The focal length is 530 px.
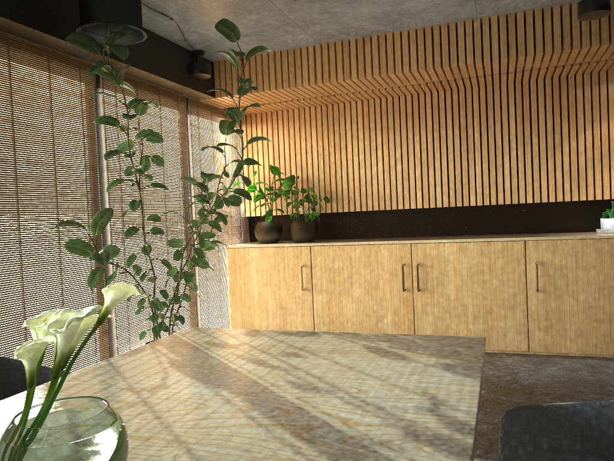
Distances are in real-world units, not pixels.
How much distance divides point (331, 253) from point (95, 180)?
2.87 meters

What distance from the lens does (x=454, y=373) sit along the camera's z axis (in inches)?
87.1

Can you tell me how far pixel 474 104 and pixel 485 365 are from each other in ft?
10.1

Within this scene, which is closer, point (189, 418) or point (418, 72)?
point (189, 418)

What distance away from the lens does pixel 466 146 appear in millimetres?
6507

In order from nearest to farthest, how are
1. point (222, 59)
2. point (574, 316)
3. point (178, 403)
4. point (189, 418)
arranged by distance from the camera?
point (189, 418) → point (178, 403) → point (574, 316) → point (222, 59)

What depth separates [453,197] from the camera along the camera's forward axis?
6541 millimetres

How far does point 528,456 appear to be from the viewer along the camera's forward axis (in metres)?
2.02

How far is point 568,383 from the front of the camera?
4766mm

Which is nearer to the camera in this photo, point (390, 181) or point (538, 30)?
point (538, 30)

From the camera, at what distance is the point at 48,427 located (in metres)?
1.18

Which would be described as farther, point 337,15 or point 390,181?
point 390,181

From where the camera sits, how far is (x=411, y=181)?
22.0ft

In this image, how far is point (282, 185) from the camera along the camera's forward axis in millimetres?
6991

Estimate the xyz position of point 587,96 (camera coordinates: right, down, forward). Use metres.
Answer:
(3.16, -1.50, 6.00)

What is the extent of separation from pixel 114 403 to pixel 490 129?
18.2 ft

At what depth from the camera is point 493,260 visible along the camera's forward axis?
5.84 m

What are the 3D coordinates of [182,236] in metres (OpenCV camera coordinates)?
(-1.47, 0.07, 6.26)

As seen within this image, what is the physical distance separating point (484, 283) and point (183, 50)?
4.16 meters

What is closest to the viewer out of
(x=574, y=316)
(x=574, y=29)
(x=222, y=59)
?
(x=574, y=29)

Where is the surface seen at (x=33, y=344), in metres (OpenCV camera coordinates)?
(-0.62, 0.26, 1.21)

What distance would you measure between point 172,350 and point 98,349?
2252mm

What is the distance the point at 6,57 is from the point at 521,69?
486 centimetres
